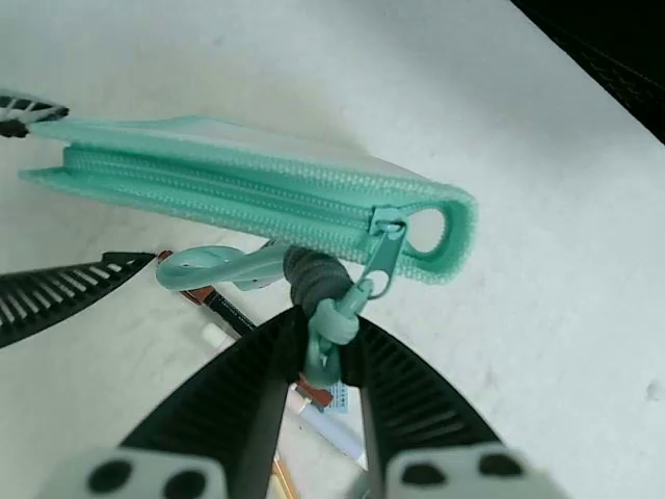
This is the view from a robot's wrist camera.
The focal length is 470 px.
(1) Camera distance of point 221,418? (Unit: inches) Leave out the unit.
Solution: 3.5
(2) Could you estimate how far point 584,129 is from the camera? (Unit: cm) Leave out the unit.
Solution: 35.8
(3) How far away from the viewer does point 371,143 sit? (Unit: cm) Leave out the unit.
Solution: 32.7
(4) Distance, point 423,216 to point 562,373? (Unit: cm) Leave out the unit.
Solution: 15.0
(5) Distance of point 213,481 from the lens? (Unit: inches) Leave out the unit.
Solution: 2.8
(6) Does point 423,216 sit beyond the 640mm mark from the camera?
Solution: No.
